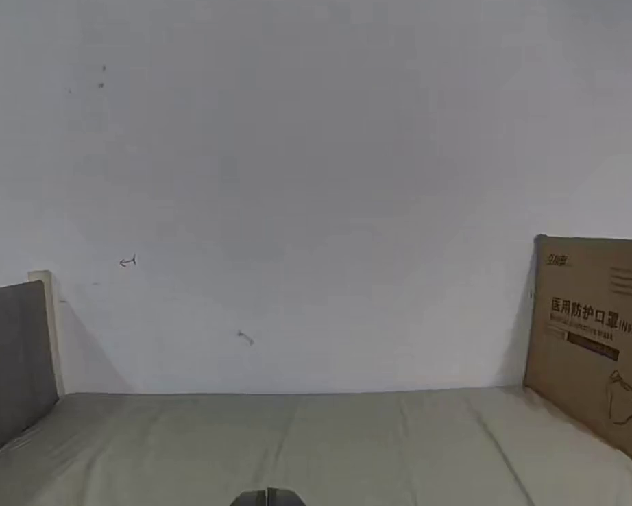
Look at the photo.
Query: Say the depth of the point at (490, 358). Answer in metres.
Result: 1.17 metres
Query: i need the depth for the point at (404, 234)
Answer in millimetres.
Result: 1119 millimetres
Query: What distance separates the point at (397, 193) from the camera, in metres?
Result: 1.11 metres
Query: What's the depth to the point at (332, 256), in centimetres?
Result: 109 centimetres
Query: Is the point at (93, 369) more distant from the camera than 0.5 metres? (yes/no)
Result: yes
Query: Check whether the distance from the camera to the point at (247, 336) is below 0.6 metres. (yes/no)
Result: no
